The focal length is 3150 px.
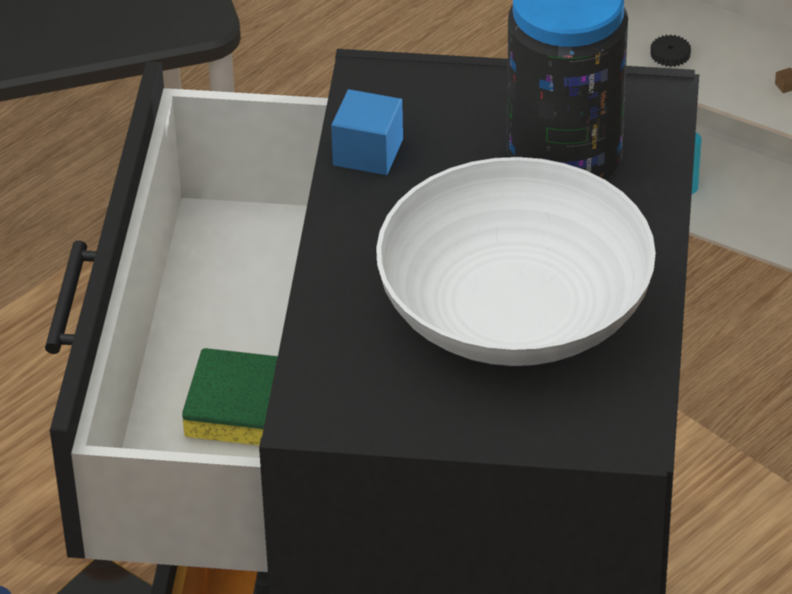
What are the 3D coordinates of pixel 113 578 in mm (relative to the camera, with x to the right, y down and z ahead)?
(-242, 240, 2689)

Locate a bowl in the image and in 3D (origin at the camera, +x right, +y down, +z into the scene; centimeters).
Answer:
(515, 260), at (8.1, -2.5, 214.2)

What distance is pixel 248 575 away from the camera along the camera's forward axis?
2.68 meters

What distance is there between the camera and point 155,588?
2.51 metres

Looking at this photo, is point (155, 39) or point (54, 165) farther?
point (54, 165)

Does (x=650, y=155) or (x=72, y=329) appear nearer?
(x=650, y=155)

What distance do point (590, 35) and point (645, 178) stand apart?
146 mm

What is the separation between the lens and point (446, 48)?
4318mm

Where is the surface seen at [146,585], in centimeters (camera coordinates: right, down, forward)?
(-21.3, 24.6, 268.2)

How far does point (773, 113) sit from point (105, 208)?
880mm

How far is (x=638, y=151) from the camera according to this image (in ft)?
7.30

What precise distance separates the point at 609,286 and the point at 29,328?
94.3cm

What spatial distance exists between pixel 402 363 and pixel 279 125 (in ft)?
1.06

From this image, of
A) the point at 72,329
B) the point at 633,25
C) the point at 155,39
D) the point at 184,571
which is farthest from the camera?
the point at 633,25

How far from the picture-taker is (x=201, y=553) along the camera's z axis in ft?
6.99

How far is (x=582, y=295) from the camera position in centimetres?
211.6

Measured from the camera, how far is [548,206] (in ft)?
7.06

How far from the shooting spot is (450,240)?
2143 mm
